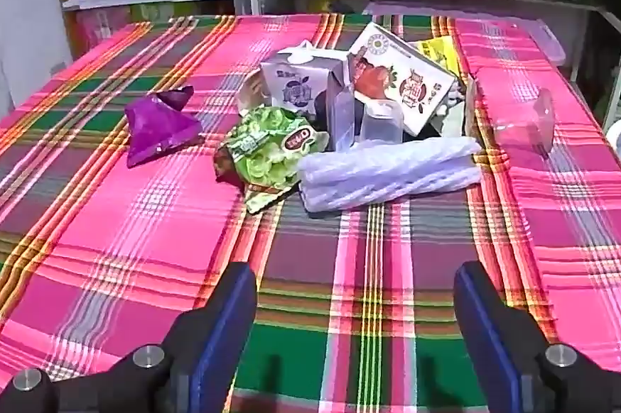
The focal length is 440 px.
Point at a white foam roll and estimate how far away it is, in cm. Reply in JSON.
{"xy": [388, 174], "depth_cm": 25.2}
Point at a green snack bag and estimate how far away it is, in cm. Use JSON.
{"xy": [266, 152], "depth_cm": 26.3}
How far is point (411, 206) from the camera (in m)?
0.263
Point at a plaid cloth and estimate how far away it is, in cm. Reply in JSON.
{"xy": [363, 299], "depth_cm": 20.6}
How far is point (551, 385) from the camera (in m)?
0.068
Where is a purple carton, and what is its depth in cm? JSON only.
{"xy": [295, 85], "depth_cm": 27.1}
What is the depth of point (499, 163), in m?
0.297
